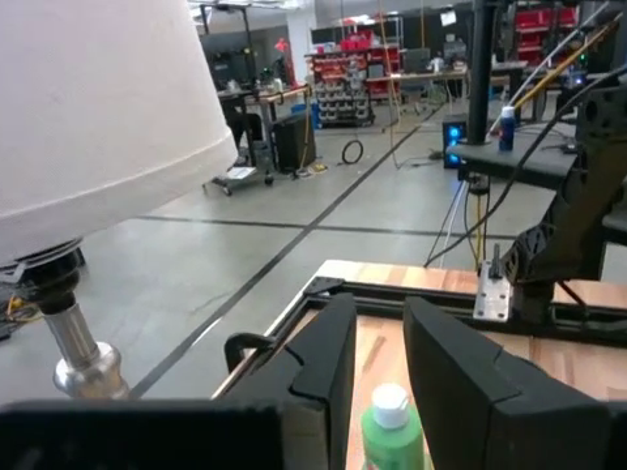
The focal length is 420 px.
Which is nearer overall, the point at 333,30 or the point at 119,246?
the point at 119,246

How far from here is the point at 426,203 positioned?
3479 millimetres

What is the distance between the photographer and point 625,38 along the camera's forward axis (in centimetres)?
62.4

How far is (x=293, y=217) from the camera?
11.899 feet

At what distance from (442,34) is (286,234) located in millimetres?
3723

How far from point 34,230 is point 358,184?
161.37 inches

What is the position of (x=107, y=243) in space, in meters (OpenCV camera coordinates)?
(-1.692, 0.072, 3.597)

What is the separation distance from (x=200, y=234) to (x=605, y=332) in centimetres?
325.5

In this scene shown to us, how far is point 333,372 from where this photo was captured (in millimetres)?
66

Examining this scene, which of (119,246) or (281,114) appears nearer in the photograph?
(119,246)

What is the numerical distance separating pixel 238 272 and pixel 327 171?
225.7 centimetres

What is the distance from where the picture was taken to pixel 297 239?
10.443ft

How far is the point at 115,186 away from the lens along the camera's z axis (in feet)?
0.536

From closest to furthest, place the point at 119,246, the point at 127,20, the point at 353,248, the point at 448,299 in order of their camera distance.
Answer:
1. the point at 127,20
2. the point at 448,299
3. the point at 353,248
4. the point at 119,246

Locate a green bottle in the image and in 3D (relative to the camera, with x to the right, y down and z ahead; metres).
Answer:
[391,428], at (0.061, 0.151, 0.322)

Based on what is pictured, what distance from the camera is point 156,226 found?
385.5 cm

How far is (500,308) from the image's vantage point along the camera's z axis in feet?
2.087

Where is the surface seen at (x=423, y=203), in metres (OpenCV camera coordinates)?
(0.928, -0.267, 3.488)
